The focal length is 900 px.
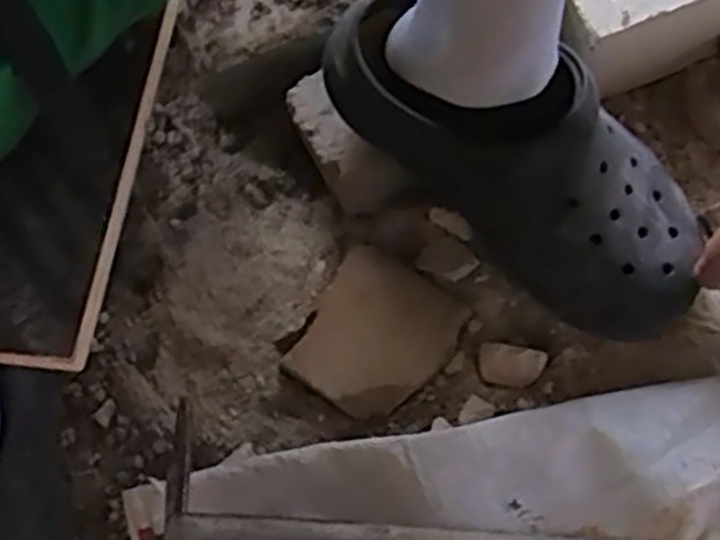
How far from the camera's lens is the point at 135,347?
0.590m

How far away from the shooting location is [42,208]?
1.581 feet

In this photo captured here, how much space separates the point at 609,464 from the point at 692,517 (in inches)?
2.30

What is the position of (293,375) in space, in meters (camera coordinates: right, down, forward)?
(-0.043, 0.068, 0.581)

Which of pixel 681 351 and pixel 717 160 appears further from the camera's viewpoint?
pixel 717 160

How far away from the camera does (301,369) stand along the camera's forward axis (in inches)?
22.43

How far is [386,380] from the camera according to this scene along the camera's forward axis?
22.08 inches

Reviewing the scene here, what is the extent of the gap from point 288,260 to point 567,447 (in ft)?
0.714

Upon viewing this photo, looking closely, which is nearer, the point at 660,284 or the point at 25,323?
the point at 25,323

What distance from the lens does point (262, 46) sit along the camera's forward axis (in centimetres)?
61.6

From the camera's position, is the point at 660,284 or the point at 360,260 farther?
the point at 360,260

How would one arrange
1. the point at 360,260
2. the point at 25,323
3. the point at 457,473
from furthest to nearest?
the point at 360,260 > the point at 457,473 > the point at 25,323

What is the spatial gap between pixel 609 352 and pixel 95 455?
331 millimetres

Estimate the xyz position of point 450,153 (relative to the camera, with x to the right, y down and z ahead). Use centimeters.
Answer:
(5.4, -6.9, 53.5)

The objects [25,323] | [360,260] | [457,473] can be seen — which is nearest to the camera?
[25,323]

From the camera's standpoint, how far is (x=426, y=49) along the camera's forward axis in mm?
505

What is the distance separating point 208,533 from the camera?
1.391 feet

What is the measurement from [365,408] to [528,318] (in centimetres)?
12.2

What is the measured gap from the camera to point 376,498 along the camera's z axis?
20.54 inches

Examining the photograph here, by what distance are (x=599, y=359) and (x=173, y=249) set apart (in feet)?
0.966

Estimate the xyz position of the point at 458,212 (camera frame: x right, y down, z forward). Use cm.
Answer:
(6.5, -3.8, 59.3)

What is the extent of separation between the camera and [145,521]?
1.718 ft

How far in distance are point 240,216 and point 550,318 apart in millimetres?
221
